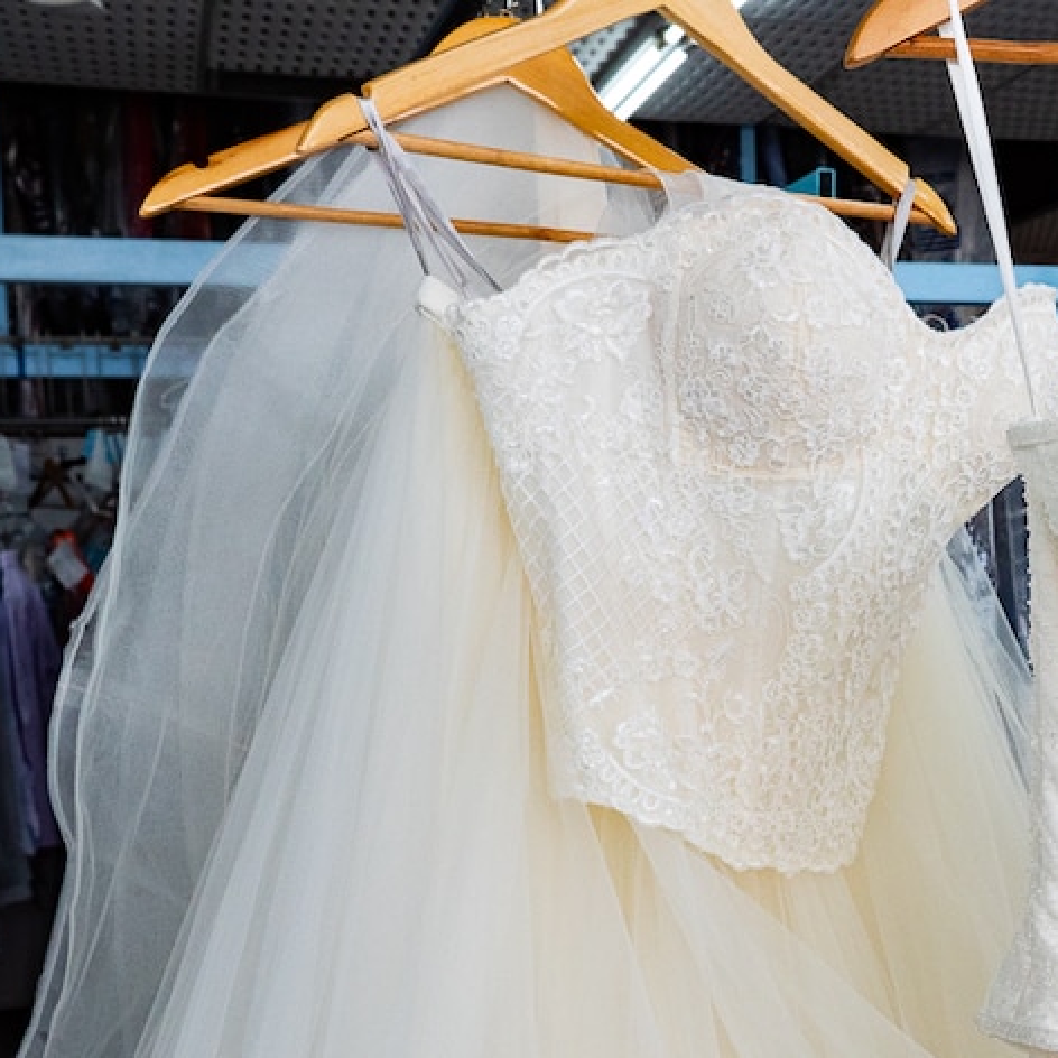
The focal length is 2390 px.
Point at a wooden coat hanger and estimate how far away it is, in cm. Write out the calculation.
Position in the image: (525, 77)
Edge pixels: (155, 184), (882, 205)
Size in the image = sqrt((882 - 155)^2 + (205 - 184)^2) = 727 px
Physical size: about 45.9 cm
Distance = focal length * physical size / size in the image = 2390 * 45.9 / 727 = 150.9 cm
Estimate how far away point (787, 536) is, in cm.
135.9
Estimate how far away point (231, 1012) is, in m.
1.301
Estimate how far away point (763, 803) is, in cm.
137.7
